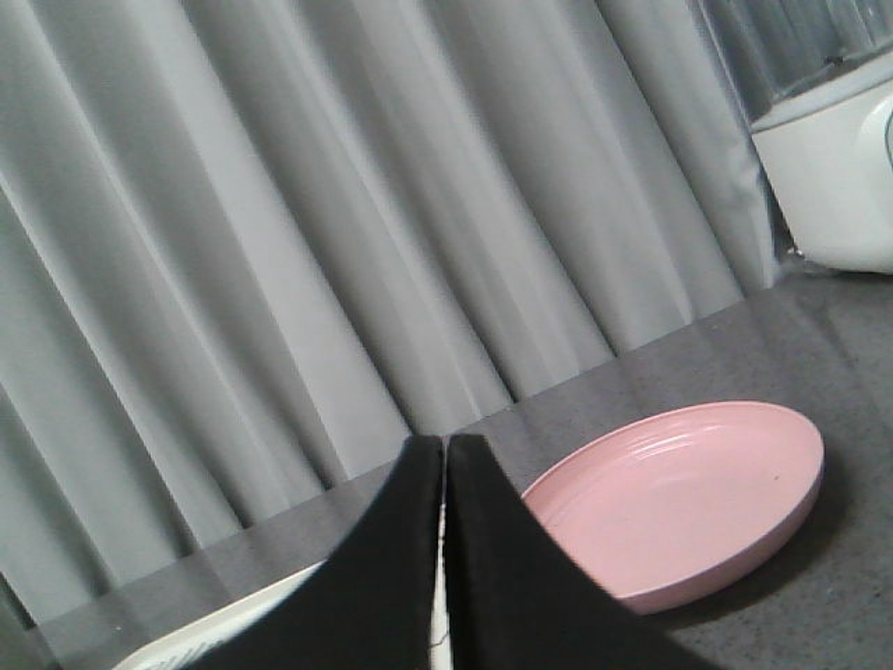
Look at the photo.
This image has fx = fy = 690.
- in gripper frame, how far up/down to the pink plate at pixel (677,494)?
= 0.189 meters down.
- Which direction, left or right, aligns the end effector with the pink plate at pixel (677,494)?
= right
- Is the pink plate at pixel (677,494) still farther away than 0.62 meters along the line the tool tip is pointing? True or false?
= False.
